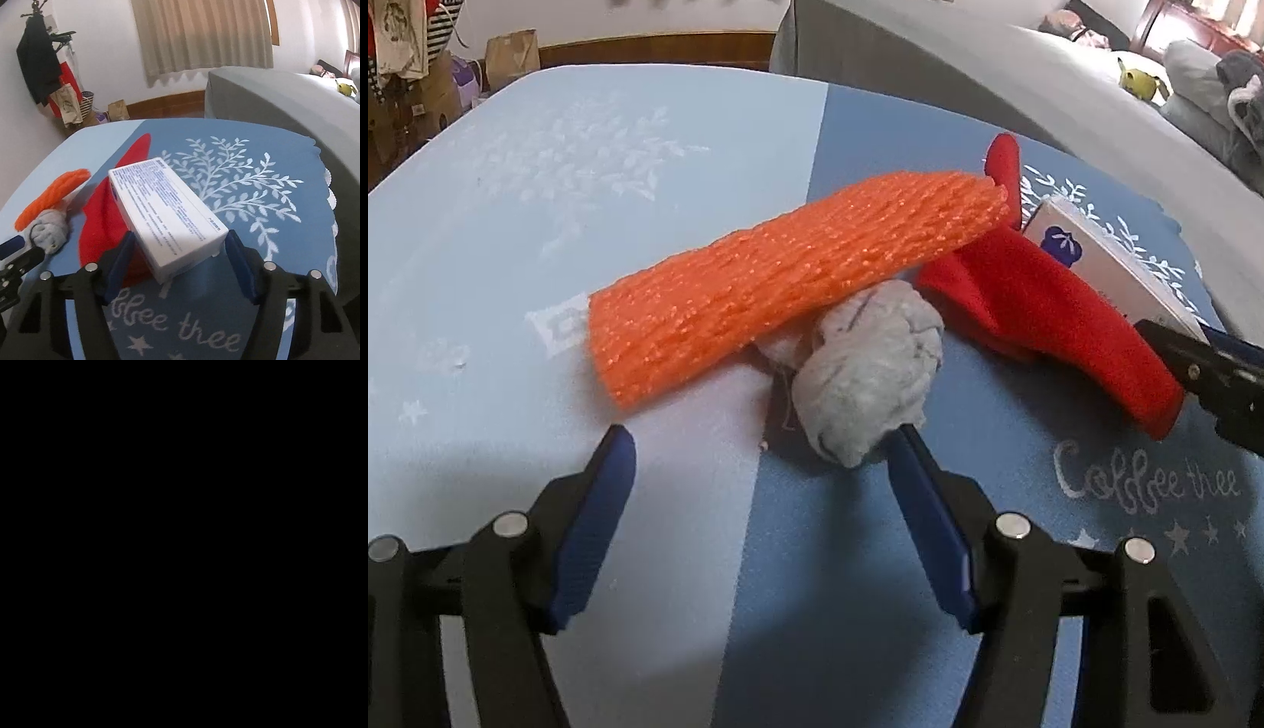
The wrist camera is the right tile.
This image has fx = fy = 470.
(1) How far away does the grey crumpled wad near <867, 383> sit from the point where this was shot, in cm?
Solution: About 12 cm from the camera.
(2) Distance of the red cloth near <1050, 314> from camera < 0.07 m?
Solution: No
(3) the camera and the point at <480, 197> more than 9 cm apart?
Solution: Yes
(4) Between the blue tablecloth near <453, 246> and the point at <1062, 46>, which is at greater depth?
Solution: The point at <1062, 46> is further.
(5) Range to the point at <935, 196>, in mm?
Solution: Roughly 144 mm from the viewpoint.
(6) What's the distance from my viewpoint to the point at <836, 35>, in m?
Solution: I'd estimate 1.06 m.
